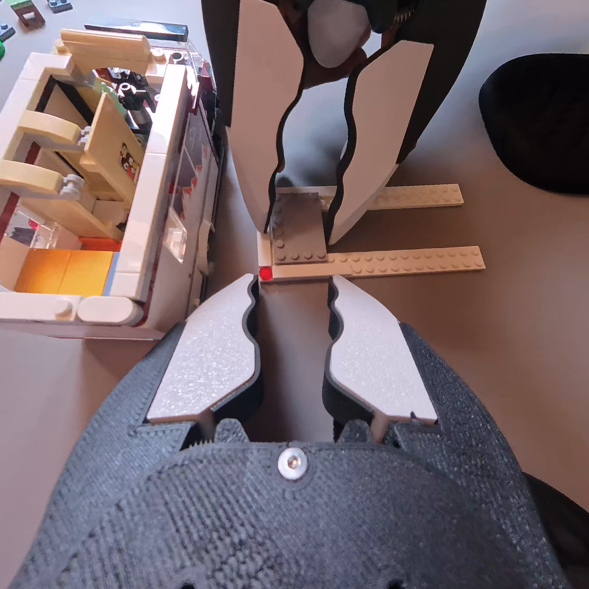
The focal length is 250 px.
What's the z-distance of the surface at <238, 436> from the camera (centimeters)?
=> Roughly 5.7 centimetres from the viewpoint.
What's the z-distance of the surface at <250, 409> from the camera (centimeters)?
=> Roughly 7.5 centimetres from the viewpoint.
What's the z-distance of the surface at <509, 413> from the camera (centimeters)?
=> Roughly 13.7 centimetres from the viewpoint.
What's the z-distance of the surface at <417, 225> from the camera (centimeters)?
=> Roughly 17.0 centimetres from the viewpoint.
What's the z-distance of the surface at <86, 63> from the camera (centimeters)?
=> Roughly 10.7 centimetres from the viewpoint.
What's the z-distance of the surface at <2, 352> from the camera (centimeters)?
=> Roughly 13.1 centimetres from the viewpoint.
How far away does the surface at <188, 440> sit from the point where this was shot (centimeters)?
=> Estimated at 5.9 centimetres.
Please estimate how far the surface at <238, 436> lies from the surface at <2, 352>. I need it in centimeters.
=> The distance is about 16.0 centimetres.
